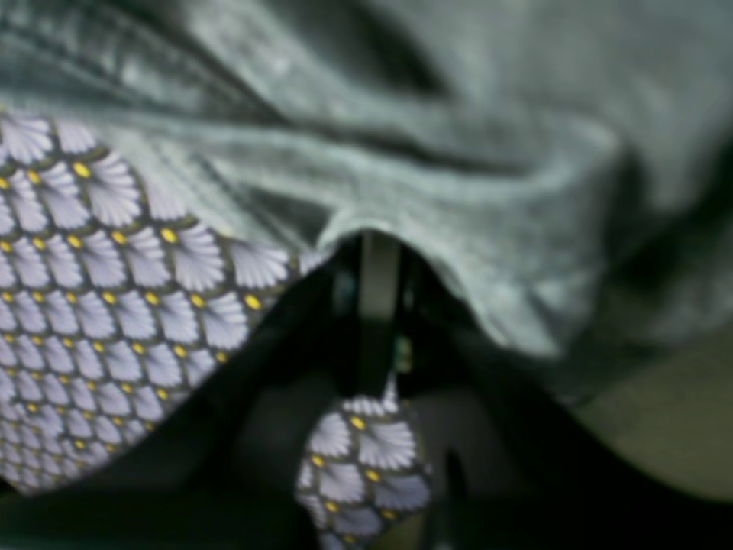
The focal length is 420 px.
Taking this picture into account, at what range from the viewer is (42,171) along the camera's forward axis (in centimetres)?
15.2

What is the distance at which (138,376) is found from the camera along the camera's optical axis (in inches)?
7.99

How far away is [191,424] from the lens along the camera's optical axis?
5.8 cm

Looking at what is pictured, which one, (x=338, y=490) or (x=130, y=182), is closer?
(x=130, y=182)

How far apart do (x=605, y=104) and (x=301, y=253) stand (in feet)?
0.282

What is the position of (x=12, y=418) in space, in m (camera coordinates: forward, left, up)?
(0.295, 0.255, -0.104)

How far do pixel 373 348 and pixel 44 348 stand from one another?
0.715 feet

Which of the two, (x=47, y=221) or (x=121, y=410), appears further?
(x=121, y=410)

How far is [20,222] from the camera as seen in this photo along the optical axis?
0.175 m

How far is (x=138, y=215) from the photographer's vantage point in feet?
0.481

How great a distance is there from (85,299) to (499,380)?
0.620 feet

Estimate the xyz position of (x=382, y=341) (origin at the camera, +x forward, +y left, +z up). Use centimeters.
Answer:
(10.0, -0.4, -1.6)

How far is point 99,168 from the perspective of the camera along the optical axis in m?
0.142

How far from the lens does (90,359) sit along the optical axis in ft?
0.694

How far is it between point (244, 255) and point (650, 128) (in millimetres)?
115

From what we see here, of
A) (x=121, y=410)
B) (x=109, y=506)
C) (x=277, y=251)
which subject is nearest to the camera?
(x=109, y=506)

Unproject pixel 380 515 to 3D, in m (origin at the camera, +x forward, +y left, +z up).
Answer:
(0.183, -0.006, -0.107)

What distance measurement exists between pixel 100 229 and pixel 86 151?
31 mm

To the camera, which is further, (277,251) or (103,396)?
(103,396)

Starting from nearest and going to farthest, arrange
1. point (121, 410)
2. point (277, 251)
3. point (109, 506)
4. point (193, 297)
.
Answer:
1. point (109, 506)
2. point (277, 251)
3. point (193, 297)
4. point (121, 410)

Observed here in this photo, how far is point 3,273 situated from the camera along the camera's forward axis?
20.0cm

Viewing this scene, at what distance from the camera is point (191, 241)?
0.470 ft

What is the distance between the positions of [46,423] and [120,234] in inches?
8.13
